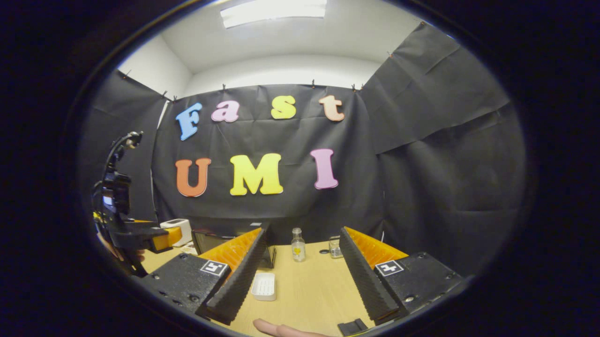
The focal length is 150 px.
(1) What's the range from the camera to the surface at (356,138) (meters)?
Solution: The estimated depth of the surface at (356,138) from the camera is 1.034 metres.
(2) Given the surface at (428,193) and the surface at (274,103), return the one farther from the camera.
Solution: Of the surface at (428,193) and the surface at (274,103), the one sitting further away is the surface at (274,103).
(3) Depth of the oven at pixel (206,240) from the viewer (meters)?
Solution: Judging by eye, the oven at pixel (206,240) is 0.495 metres from the camera.
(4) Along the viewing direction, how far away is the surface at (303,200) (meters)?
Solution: Relative to the camera, the surface at (303,200) sits at a depth of 0.945 metres.
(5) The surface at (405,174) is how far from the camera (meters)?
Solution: The distance between the lens and the surface at (405,174) is 0.732 metres.
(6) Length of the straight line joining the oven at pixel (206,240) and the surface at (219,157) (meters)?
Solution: A straight line from the oven at pixel (206,240) to the surface at (219,157) would be 0.653 metres long.
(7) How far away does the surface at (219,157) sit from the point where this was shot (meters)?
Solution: Along the camera's viewing axis, the surface at (219,157) is 0.940 metres out.
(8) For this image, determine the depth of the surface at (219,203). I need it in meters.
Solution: Measured from the camera, the surface at (219,203) is 0.888 metres away.
